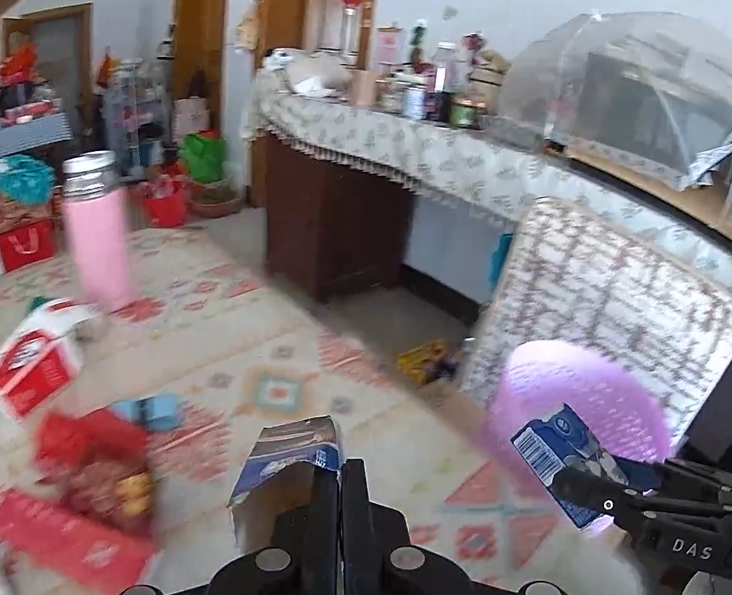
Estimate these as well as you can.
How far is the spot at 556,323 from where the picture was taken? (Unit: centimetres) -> Roughly 67.5 cm from the viewpoint.
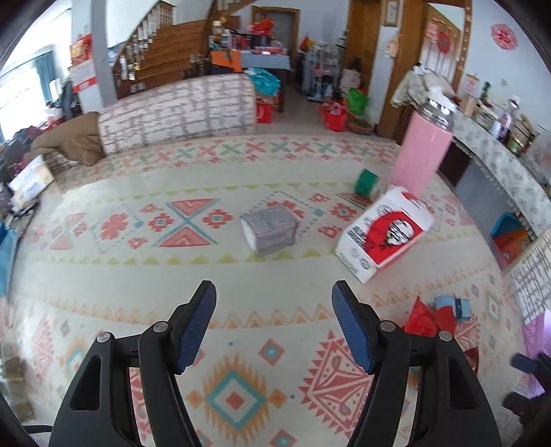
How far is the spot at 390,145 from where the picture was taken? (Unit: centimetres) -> Roughly 44.8 cm from the viewpoint.
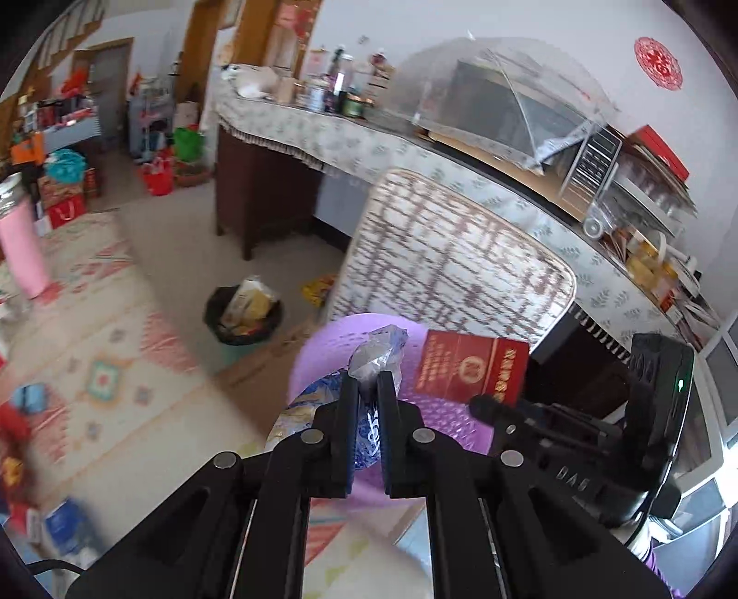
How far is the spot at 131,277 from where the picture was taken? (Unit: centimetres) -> Roughly 28.5 cm from the viewpoint.
